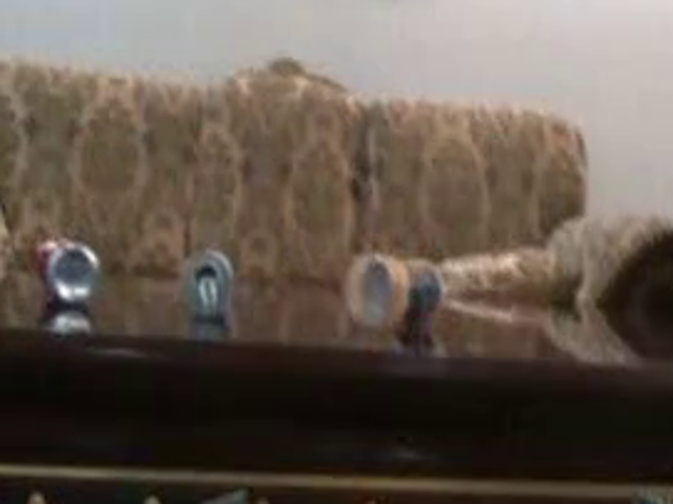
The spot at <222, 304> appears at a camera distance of 97.4 centimetres.
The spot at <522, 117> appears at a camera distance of 273.2 centimetres.
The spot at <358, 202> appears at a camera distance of 267.1 centimetres.
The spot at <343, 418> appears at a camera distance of 83.8 centimetres.
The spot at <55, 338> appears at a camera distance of 80.7 centimetres.
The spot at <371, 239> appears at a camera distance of 260.3 centimetres.
